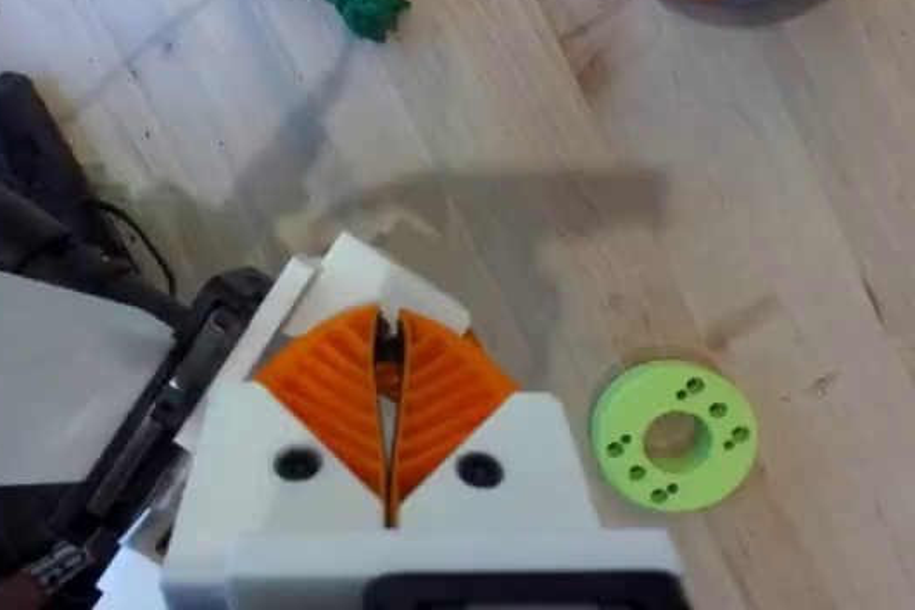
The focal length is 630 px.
The green disc is roughly 9 cm across.
The estimated depth of the green disc from the camera is 38 cm.
